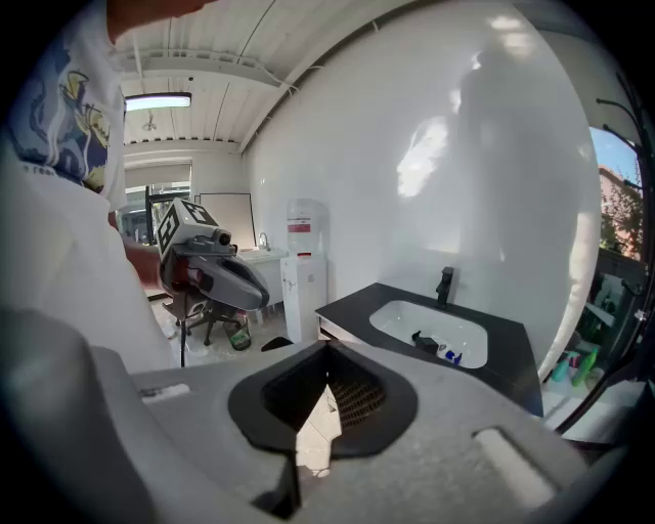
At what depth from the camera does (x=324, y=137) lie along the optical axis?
3.147 ft

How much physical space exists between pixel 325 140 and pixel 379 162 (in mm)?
506

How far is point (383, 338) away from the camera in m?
0.443

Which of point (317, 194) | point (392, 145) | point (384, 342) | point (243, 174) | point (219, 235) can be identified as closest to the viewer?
point (219, 235)

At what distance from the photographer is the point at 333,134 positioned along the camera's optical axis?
2.963 feet

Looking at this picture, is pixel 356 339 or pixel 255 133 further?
pixel 255 133

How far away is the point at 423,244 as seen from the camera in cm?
67.4

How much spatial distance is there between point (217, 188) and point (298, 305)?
7.677 ft

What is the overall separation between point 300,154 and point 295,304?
1.263 m

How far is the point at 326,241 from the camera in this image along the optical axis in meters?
1.142

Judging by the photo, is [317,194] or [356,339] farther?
[317,194]

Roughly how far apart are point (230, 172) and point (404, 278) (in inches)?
113.51

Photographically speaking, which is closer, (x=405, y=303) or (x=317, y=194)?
(x=405, y=303)

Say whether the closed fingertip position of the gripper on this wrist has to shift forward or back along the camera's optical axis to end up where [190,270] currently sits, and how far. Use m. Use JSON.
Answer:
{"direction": "forward", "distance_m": 0.027}

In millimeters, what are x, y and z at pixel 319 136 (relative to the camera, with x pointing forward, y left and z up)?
(989, 70, 969)

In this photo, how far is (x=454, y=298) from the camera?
59.5cm

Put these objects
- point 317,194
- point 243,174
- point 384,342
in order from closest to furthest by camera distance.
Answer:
point 384,342
point 317,194
point 243,174

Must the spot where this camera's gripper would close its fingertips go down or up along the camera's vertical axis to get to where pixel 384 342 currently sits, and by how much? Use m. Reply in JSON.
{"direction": "down", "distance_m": 0.187}

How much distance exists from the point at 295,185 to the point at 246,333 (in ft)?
4.684

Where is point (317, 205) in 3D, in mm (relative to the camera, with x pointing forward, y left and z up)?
(1075, 81, 419)

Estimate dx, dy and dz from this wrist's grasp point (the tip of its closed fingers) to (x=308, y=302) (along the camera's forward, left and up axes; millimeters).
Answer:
(1011, 144, -239)

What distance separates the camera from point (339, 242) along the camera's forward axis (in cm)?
106.0

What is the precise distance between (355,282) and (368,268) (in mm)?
152

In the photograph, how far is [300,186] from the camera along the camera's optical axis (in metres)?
1.257

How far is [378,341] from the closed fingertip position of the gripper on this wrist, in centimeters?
40.5

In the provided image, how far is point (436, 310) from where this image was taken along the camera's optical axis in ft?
1.884

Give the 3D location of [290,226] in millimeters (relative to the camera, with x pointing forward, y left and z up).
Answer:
(1041, 270, 253)
